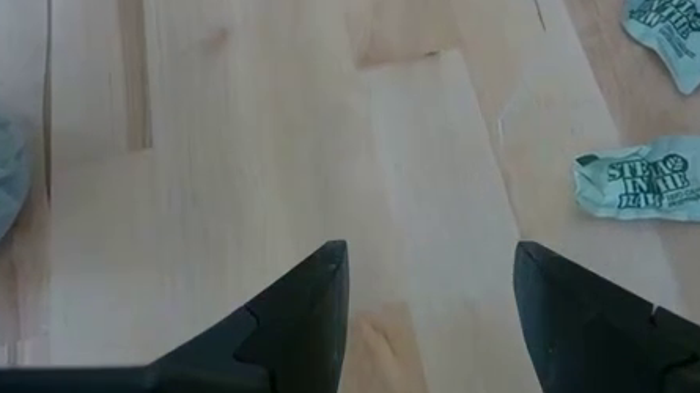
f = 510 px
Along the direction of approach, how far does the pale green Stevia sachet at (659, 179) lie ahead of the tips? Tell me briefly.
Estimated 6.9 centimeters.
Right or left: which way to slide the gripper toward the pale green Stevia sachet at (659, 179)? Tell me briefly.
The pale green Stevia sachet at (659, 179)? right.
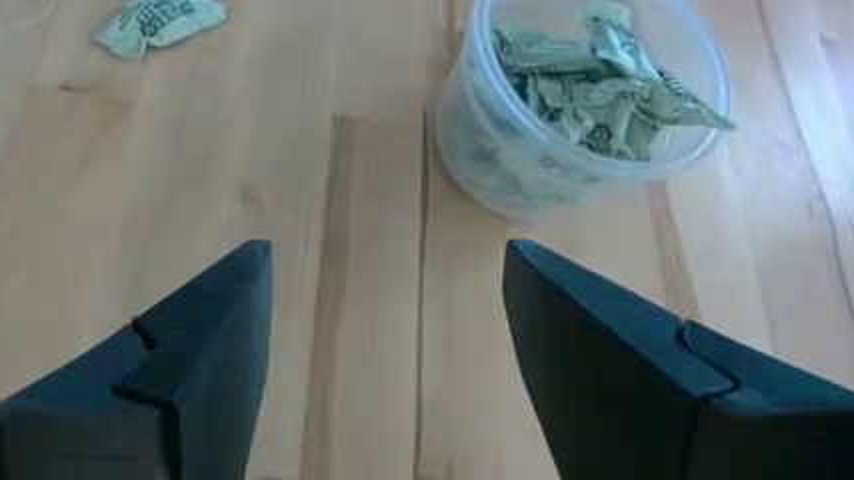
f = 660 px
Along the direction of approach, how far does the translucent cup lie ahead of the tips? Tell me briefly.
Estimated 13.7 centimeters.
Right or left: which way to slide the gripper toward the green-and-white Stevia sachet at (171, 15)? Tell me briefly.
The green-and-white Stevia sachet at (171, 15)? left.
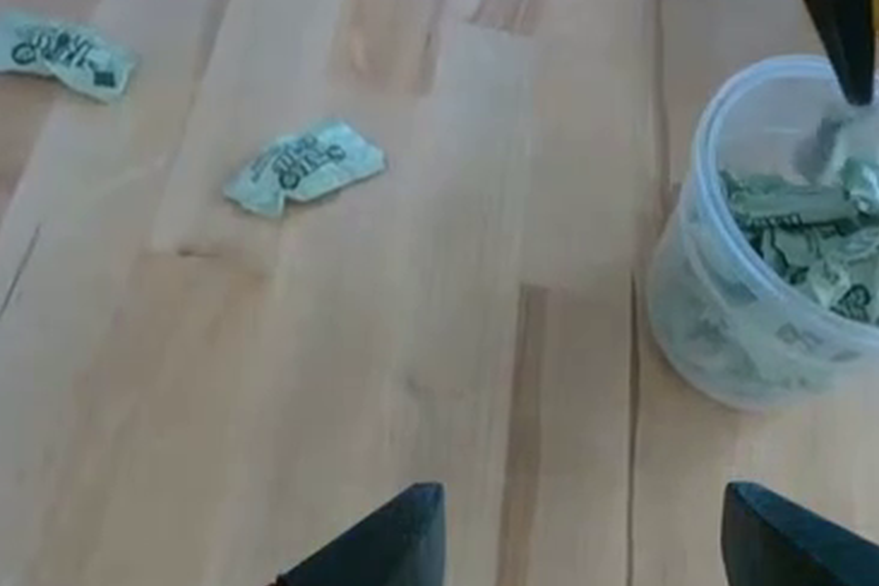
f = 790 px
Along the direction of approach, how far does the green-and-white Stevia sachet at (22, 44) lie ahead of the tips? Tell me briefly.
Estimated 21.2 centimeters.
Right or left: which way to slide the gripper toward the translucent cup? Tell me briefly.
The translucent cup? right.
